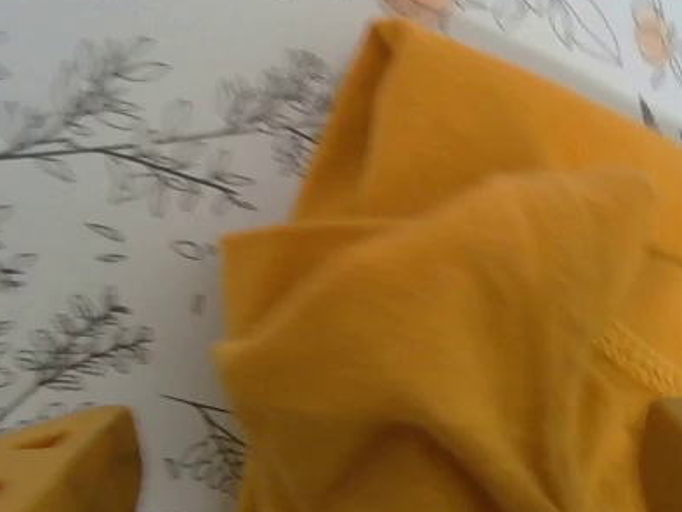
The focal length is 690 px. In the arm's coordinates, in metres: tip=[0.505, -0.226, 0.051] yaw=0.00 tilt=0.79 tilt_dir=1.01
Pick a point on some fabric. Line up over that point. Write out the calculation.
Fabric: pixel (504, 266)
Going straight down, the gripper lands at: (388, 438)
Offset right in the image ≈ 0.013 m
Offset up in the image ≈ 0.023 m
Image right, in the arm's axes = (cos(yaw), sin(yaw)) = (cos(0.00), sin(0.00)) = (1.000, 0.000)
Image up, in the arm's axes = (-sin(yaw), cos(yaw)) = (0.000, 1.000)
Move = offset right * image right + offset up * image up = 0.013 * (1.000, 0.000) + 0.023 * (0.000, 1.000) = (0.013, 0.023) m
New position = tip + move = (0.505, -0.226) + (0.013, 0.023) = (0.518, -0.203) m
Distance to move = sqrt(0.013^2 + 0.023^2) = 0.026 m
Lined up to begin with (within 0.02 m)? 0.026 >= 0.02, so no
